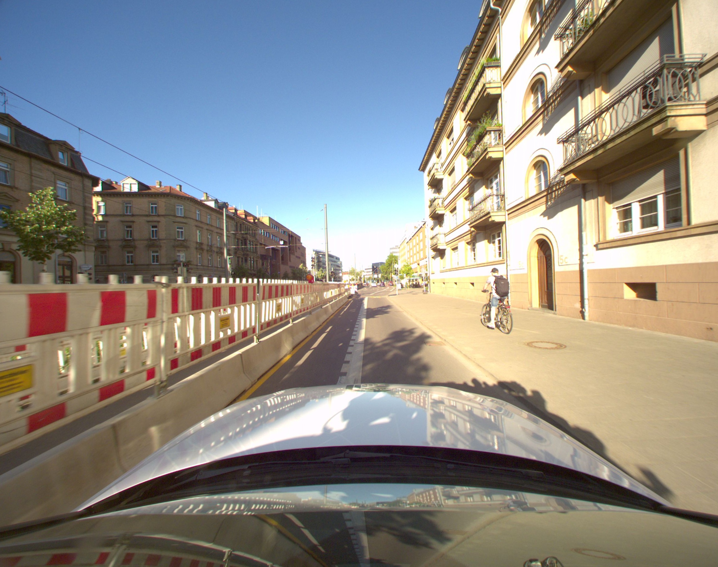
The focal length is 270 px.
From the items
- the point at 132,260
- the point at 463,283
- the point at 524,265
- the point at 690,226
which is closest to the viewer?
the point at 690,226

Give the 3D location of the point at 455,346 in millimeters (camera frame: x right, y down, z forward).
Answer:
(2086, 1449, 6112)

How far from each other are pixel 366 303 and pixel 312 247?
9872mm

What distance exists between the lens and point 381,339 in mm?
7356

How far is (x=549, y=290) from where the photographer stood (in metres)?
10.9

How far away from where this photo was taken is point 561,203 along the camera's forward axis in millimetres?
9540

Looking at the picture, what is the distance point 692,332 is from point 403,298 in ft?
58.1

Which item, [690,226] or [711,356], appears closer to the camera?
[711,356]

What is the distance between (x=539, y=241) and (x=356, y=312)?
8.77 metres

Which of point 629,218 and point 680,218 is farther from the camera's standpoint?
point 629,218

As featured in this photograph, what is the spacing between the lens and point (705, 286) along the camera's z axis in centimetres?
548

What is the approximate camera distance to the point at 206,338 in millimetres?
3258

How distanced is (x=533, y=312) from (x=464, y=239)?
9734mm

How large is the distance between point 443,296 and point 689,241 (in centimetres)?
1684

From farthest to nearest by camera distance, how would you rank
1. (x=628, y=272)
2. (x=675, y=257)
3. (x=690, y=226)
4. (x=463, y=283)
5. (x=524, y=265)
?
(x=463, y=283)
(x=524, y=265)
(x=628, y=272)
(x=675, y=257)
(x=690, y=226)

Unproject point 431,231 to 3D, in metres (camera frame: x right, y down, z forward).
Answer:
(7.64, -5.60, 30.43)

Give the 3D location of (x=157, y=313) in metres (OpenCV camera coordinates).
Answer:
(-1.90, 0.29, 2.48)

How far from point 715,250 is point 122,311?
31.2 ft

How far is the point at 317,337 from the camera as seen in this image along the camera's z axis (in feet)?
25.2

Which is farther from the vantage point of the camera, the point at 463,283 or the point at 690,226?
the point at 463,283

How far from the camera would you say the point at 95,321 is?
78.3 inches

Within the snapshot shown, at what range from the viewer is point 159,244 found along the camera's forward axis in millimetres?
40797

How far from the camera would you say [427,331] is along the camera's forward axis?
8425mm
